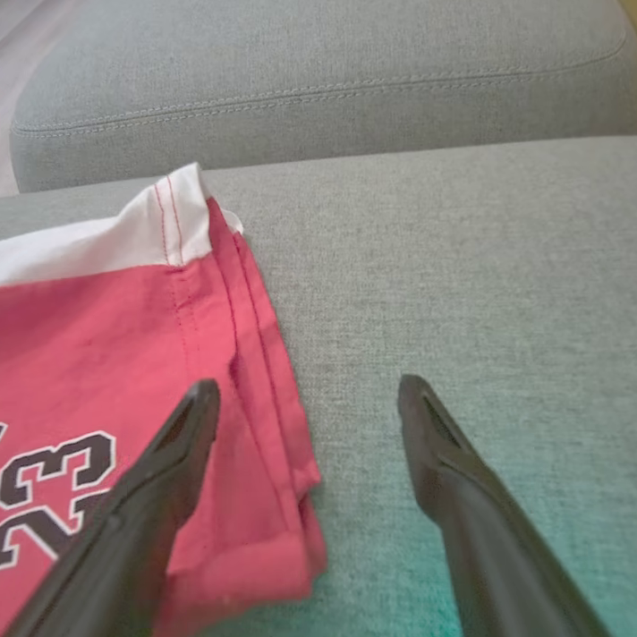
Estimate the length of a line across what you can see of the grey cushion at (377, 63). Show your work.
Real span ~ 50.4 cm
Edge pixels: (20, 98), (636, 39)
Span in pixels = sqrt((636 - 20)**2 + (98 - 39)**2) = 619 px
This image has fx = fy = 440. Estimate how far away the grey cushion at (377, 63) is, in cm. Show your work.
Depth = focal length * real span / span in pixels = 440 * 50.4 / 619 = 35.8 cm
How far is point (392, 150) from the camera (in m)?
0.330
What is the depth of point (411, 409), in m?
0.096
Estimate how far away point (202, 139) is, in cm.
34.5
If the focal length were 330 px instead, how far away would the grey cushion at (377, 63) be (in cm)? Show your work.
Depth = focal length * real span / span in pixels = 330 * 50.4 / 619 = 26.9 cm
